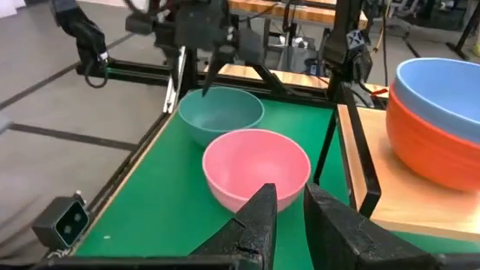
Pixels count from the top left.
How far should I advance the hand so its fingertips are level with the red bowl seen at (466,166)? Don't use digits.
Four inches

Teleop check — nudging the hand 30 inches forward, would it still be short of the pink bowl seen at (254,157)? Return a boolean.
False

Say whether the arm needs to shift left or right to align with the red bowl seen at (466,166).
Right

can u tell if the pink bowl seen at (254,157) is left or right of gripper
Left

